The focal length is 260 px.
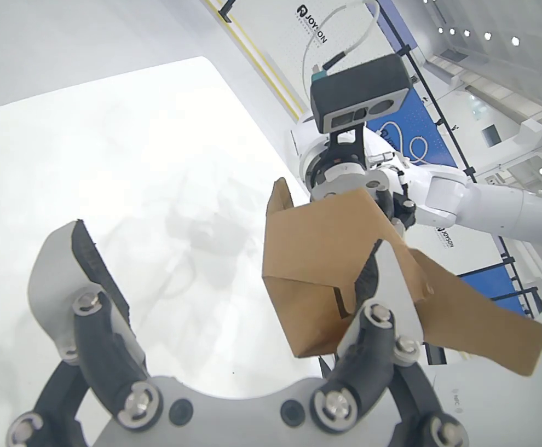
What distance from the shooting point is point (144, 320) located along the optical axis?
0.279m

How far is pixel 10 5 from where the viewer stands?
2.897ft

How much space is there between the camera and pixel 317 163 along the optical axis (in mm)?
302

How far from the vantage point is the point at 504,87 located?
491.4cm

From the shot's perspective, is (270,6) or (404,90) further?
(270,6)

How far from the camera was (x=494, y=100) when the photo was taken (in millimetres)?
4956

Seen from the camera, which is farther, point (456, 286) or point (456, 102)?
point (456, 102)

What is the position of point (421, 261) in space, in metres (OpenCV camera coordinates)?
(0.079, 0.020, 0.145)

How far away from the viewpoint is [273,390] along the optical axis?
39.9cm

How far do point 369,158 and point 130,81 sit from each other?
0.392 metres

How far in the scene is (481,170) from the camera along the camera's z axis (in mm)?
4714

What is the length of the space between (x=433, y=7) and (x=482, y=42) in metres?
1.146

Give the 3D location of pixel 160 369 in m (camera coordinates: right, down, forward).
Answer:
(-0.122, 0.163, 0.273)

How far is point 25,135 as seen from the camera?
247 millimetres

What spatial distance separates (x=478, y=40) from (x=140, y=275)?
7285 millimetres

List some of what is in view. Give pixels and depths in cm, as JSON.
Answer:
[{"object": "carton", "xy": [321, 257], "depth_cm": 16.0}]

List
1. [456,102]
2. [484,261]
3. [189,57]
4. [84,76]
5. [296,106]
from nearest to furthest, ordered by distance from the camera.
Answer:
[84,76] < [189,57] < [296,106] < [484,261] < [456,102]

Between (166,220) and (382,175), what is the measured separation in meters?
0.277
